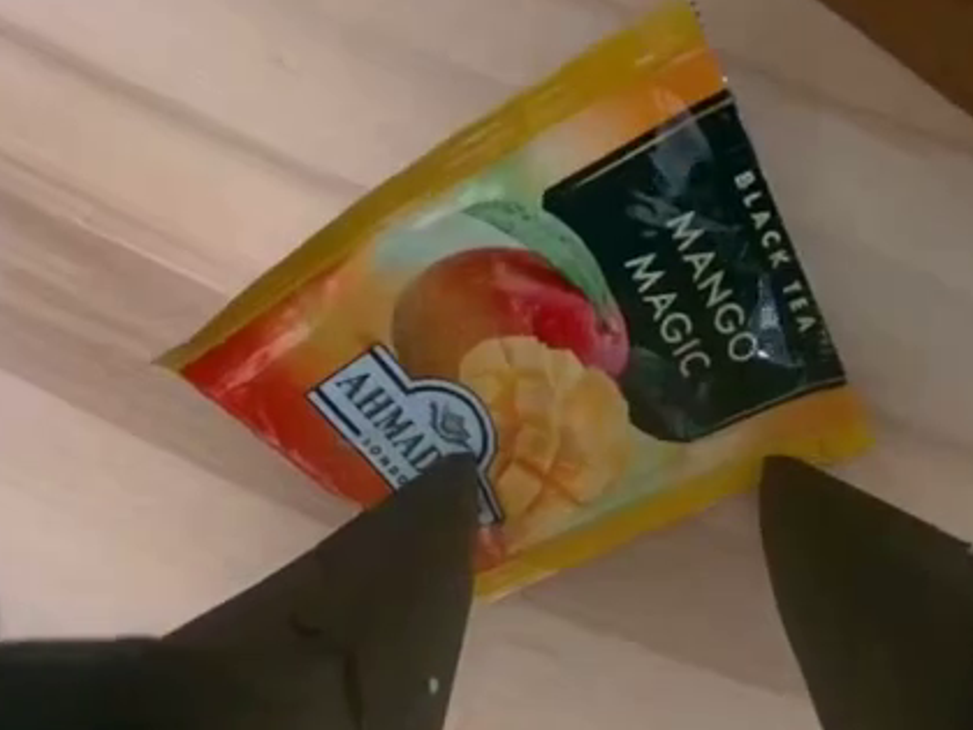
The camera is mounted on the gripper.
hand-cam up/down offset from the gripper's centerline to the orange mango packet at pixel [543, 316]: 0.028 meters up
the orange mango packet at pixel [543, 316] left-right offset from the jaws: 0.012 meters to the left
